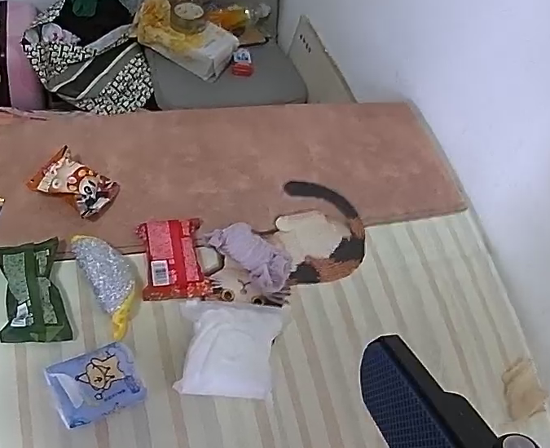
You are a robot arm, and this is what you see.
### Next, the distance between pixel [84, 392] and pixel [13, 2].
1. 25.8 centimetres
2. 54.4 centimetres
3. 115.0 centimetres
3. 115.0 centimetres

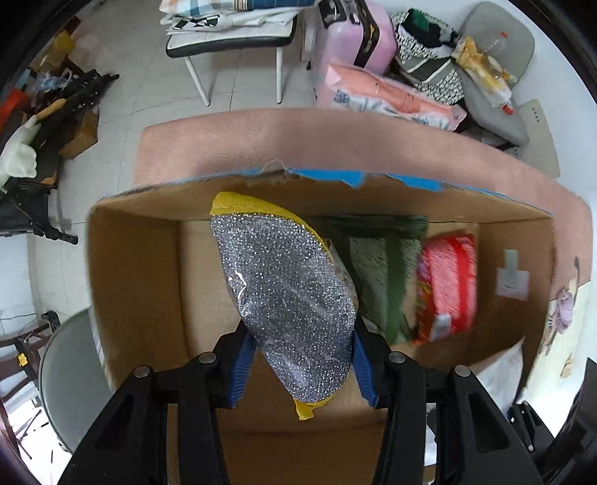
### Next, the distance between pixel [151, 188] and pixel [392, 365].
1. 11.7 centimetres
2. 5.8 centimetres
1. 11.7 centimetres

